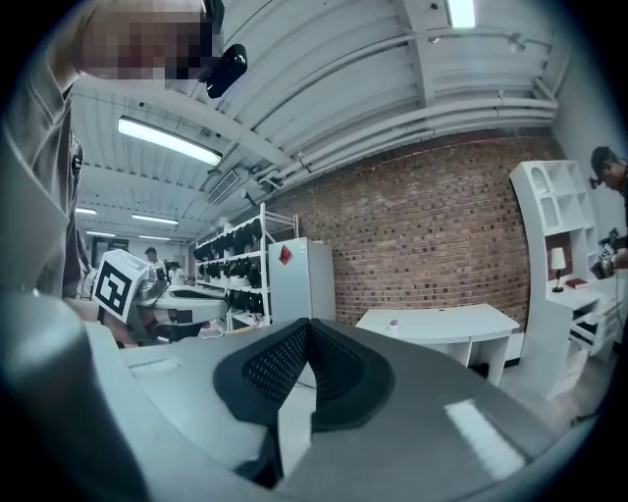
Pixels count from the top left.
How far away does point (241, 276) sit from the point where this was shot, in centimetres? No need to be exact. 169
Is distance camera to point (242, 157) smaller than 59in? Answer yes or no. No.
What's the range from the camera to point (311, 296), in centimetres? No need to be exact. 126
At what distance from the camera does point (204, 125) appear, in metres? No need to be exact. 1.05
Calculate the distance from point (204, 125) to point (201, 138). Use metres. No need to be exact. 0.43
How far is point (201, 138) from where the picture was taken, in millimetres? 1353
